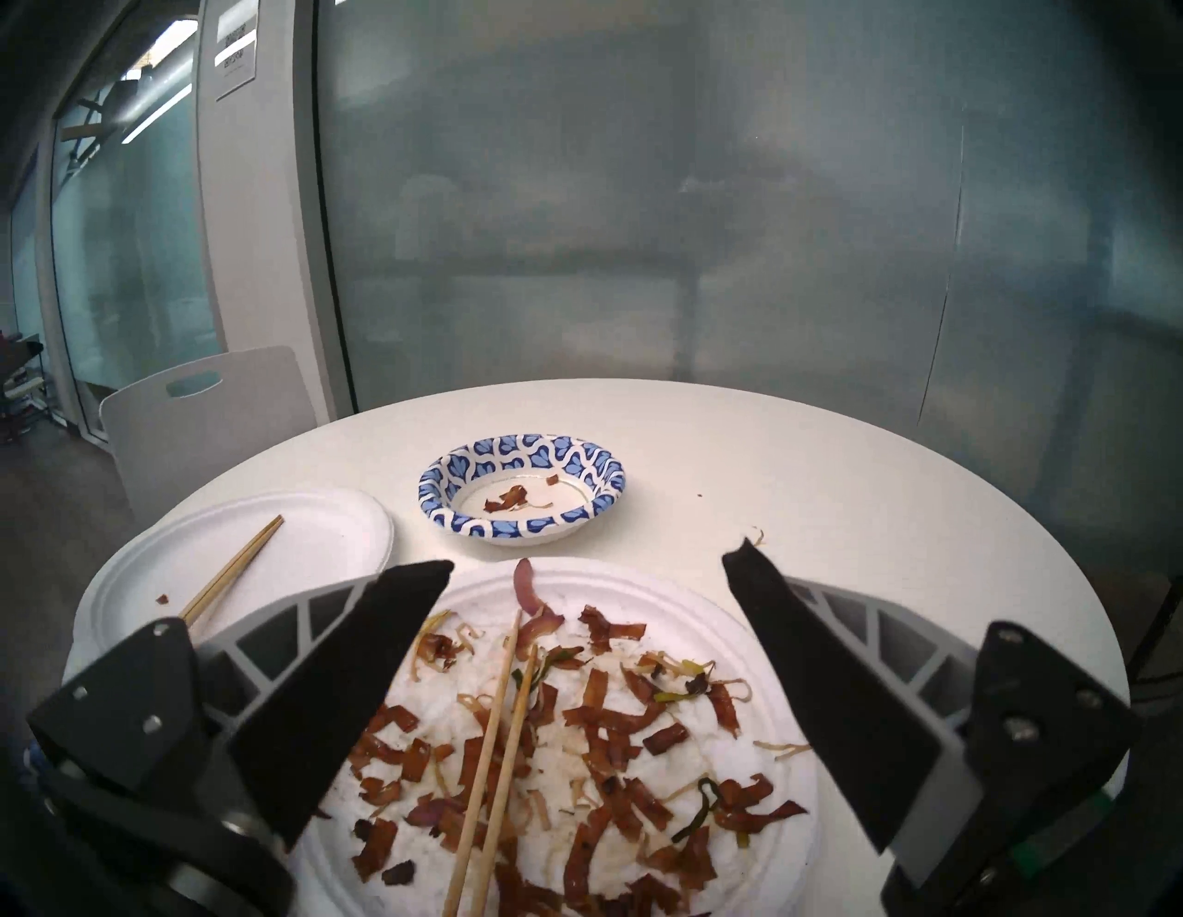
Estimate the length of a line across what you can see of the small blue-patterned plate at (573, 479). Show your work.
Real size ≈ 17.3 cm
Edges: (419, 500), (624, 478)
Size in the image = √((624 − 419)² + (500 − 478)²) = 206 px
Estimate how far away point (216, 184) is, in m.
1.07
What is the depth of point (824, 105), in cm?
62.4
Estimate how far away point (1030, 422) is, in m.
0.67
